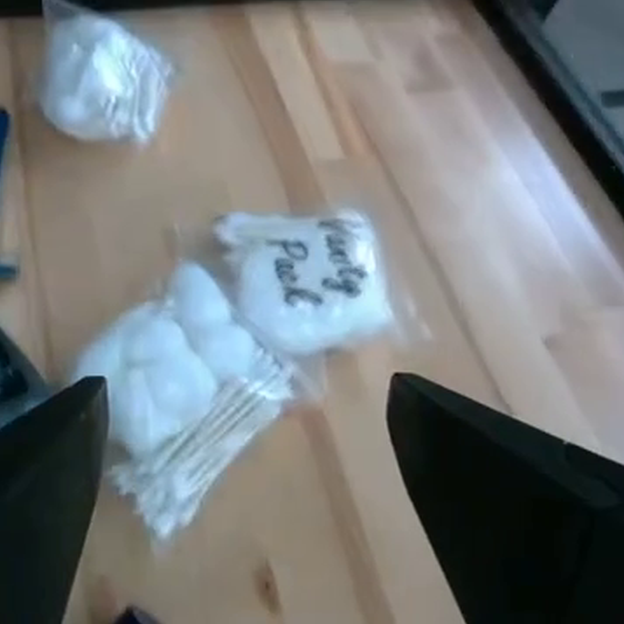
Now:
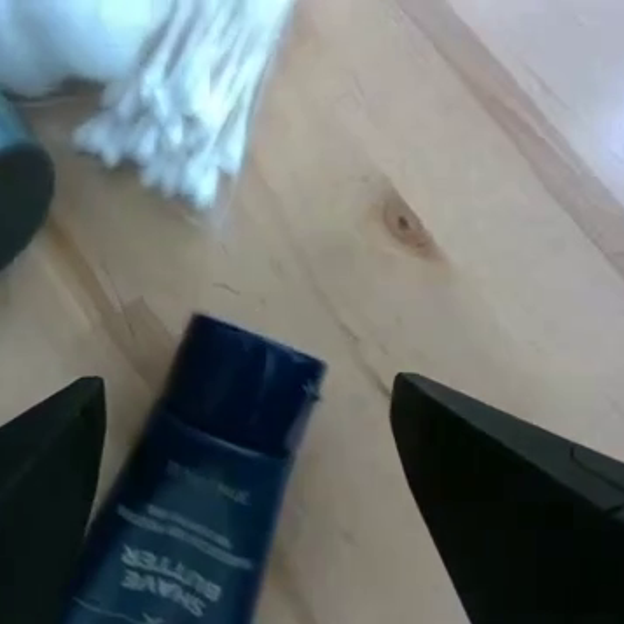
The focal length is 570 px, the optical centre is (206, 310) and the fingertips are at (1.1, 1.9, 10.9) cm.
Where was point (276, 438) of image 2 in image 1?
out of view
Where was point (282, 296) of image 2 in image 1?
[185, 607]
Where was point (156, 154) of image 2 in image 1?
[146, 501]
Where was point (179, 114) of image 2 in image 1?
[164, 488]
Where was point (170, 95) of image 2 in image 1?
[164, 476]
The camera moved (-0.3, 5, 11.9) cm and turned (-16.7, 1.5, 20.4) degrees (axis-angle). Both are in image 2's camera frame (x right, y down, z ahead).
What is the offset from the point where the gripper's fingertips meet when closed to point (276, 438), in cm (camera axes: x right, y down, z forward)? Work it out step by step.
Match in image 1: out of view, so can't triangulate
Depth ≈ 10.1 cm
Right of the camera = (x − centre x) × depth ÷ focal length = (276 − 206) × 10.1 ÷ 570 = 1.2 cm
Down from the camera = (y − centre y) × depth ÷ focal length = (438 − 310) × 10.1 ÷ 570 = 2.3 cm
Offset = (right, down, depth) − fingertips = (1.2, 2.3, 10.1) − (1.1, 1.9, 10.9) = (0.1, 0.4, -0.8) cm
Is that point where the fingertips would close? yes
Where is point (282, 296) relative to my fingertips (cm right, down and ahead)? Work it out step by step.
Match in image 1: (185, 607)
Lens distortion: small
With the camera's turn undone = (185, 607) rotated by (16.7, -1.5, -20.4) degrees = (240, 414)
Parallax in y = 414 − 296 = 118 px
Pixels from centre = 414 − 310 = 104 px
Depth = (focal length × move down − pixels from centre × move ahead) ÷ parallax = (570 × 5 − 104 × 11.9) ÷ 118 = (2850 − 1237.6) ÷ 118 = 1612.4 ÷ 118 = 13.7 cm
Right of the camera = (x − centre x) × depth ÷ focal length = (282 − 206) × 13.7 ÷ 570 = 1.8 cm
Down from the camera = (y − centre y) × depth ÷ focal length = (296 − 310) × 13.7 ÷ 570 = -0.3 cm
Offset = (right, down, depth) − fingertips = (1.8, -0.3, 13.7) − (1.1, 1.9, 10.9) = (0.7, -2.2, 2.8) cm
Is that point where the fingertips would close? no
